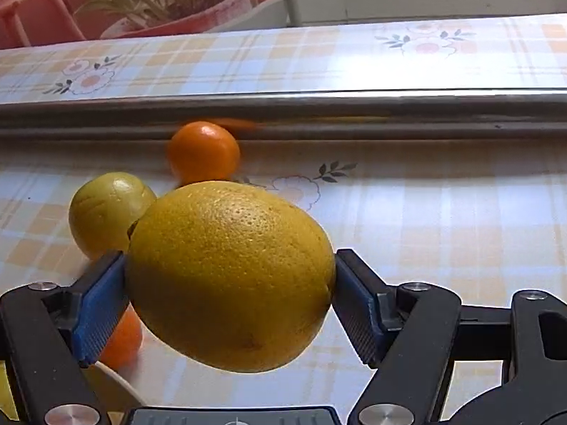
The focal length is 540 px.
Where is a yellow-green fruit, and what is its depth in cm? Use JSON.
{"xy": [228, 267], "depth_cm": 11.7}
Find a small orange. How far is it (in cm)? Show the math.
Location: (201, 151)
Edges: (167, 156), (238, 147)
Apparent size = √((238 - 167)² + (156 - 147)²) = 72 px
Physical size ≈ 3.9 cm
Depth = focal length × physical size / apparent size = 540 × 3.9 / 72 = 29.2 cm
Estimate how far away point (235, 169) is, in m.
0.287
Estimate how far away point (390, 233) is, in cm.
23.9
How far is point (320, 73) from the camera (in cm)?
36.3
